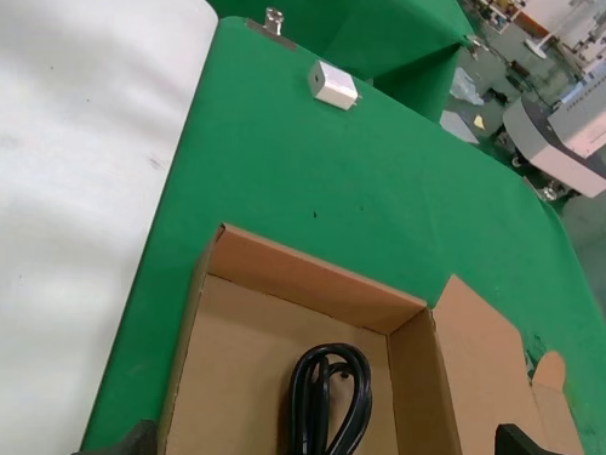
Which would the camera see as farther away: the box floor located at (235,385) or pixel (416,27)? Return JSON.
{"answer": "pixel (416,27)"}

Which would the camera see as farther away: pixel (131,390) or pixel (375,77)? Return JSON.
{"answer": "pixel (375,77)"}

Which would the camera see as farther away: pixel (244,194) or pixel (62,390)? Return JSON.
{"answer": "pixel (244,194)"}

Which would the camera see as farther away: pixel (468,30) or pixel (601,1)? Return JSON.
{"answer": "pixel (601,1)"}

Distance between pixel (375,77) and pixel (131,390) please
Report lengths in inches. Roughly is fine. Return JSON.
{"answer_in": 43}

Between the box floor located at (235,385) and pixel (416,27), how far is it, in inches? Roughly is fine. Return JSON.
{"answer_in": 40}

